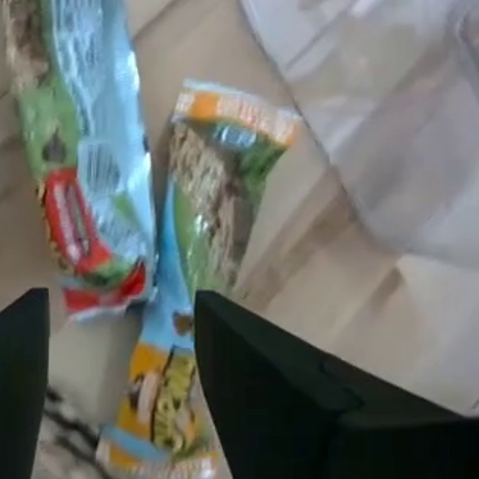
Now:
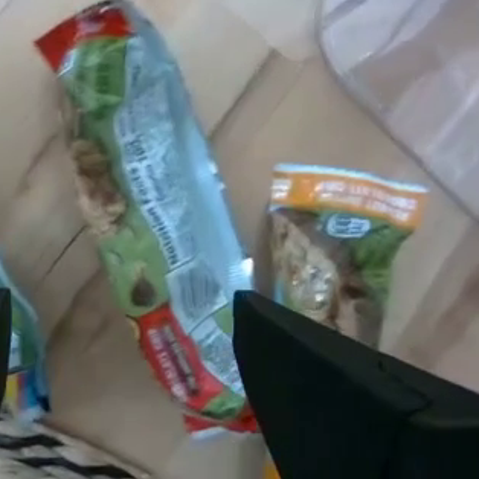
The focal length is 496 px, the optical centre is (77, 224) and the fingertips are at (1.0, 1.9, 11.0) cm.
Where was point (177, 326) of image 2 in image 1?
[80, 193]
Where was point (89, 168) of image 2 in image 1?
[22, 18]
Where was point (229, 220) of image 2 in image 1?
[137, 115]
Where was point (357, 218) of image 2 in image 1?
[246, 132]
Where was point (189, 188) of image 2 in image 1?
[108, 75]
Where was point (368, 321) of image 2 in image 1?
[242, 218]
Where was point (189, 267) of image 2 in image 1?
[98, 145]
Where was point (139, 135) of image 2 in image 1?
[72, 8]
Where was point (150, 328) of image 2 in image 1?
[55, 185]
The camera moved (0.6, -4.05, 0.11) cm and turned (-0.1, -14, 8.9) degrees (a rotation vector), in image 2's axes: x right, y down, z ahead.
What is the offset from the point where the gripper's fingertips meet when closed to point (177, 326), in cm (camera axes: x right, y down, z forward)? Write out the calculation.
Match in image 1: (80, 193)
Lens distortion: small
With the camera's turn undone = (80, 193) rotated by (0.1, 14, -8.9) degrees = (198, 181)
Parallax in y = 181 - 326 = -145 px
Pixels from centre = 181 - 224 = -43 px
Depth = (focal length * move down - pixels from centre * move ahead) / parallax = (496 * (-4.05) - (-43) * 0.11) / (-145) = (-2008.8 - (-4.73)) / (-145) = -2004.07 / (-145) = 13.8 cm
Right of the camera = (x - centre x) * depth / focal length = (177 - 77) * 13.8 / 496 = 2.8 cm
Down from the camera = (y - centre y) * depth / focal length = (326 - 224) * 13.8 / 496 = 2.8 cm
From the fingertips = (right, down, depth) - fingertips = (2.8, 2.8, 13.8) - (1.0, 1.9, 11.0) = (1.8, 0.9, 2.8) cm
Is that point where the fingertips would close? no
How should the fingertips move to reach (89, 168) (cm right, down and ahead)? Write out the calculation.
Match in image 1: (22, 18)
Lens distortion: small
With the camera's turn undone = (22, 18) rotated by (0.1, 14, -8.9) degrees = (112, 20)
Parallax in y = 20 - 168 = -148 px
Pixels from centre = 20 - 224 = -204 px
Depth = (focal length * move down - pixels from centre * move ahead) / parallax = (496 * (-4.05) - (-204) * 0.11) / (-148) = (-2008.8 - (-22.44)) / (-148) = -1986.36 / (-148) = 13.4 cm
Right of the camera = (x - centre x) * depth / focal length = (89 - 77) * 13.4 / 496 = 0.3 cm
Down from the camera = (y - centre y) * depth / focal length = (168 - 224) * 13.4 / 496 = -1.5 cm
From the fingertips = (right, down, depth) - fingertips = (0.3, -1.5, 13.4) - (1.0, 1.9, 11.0) = (-0.7, -3.4, 2.4) cm
Is that point where the fingertips would close? no
